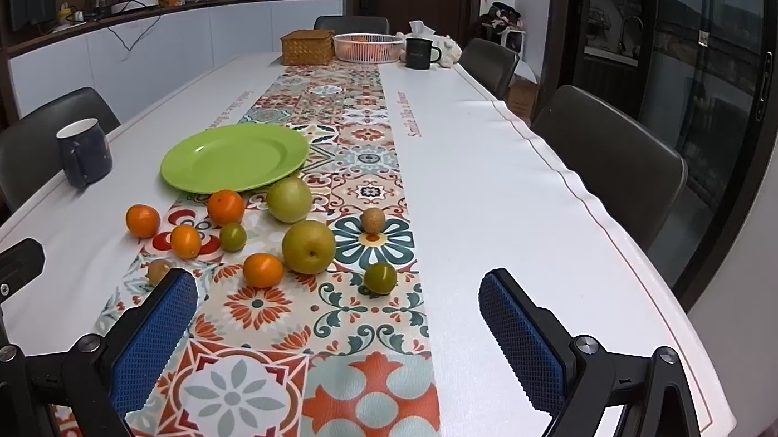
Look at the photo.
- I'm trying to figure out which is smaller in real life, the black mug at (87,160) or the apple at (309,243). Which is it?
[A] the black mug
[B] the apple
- [B]
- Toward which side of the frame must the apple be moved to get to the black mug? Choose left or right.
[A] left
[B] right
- [A]
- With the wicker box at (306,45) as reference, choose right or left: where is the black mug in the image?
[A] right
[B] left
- [B]
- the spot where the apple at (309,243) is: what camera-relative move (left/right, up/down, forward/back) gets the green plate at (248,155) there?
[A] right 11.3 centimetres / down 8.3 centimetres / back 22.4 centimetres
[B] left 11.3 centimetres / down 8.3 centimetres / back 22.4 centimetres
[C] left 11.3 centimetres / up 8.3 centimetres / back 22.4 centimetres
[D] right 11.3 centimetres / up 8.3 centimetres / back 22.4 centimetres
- [A]
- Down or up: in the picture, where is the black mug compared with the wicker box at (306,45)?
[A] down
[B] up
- [A]
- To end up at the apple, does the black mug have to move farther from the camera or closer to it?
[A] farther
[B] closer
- [B]
